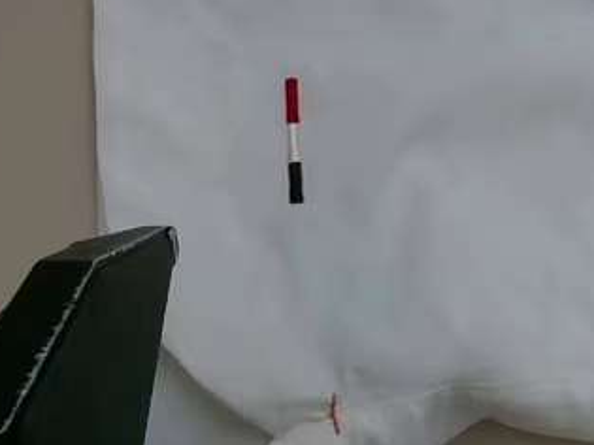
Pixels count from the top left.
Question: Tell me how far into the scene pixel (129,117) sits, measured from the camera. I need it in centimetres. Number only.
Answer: 19.7

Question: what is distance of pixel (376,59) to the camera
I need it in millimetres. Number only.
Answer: 231

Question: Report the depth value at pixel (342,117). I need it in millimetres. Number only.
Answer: 222

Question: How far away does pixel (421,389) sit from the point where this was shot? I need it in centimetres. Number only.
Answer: 18.6

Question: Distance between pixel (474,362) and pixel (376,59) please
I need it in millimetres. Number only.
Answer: 98

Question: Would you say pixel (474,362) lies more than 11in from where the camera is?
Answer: No

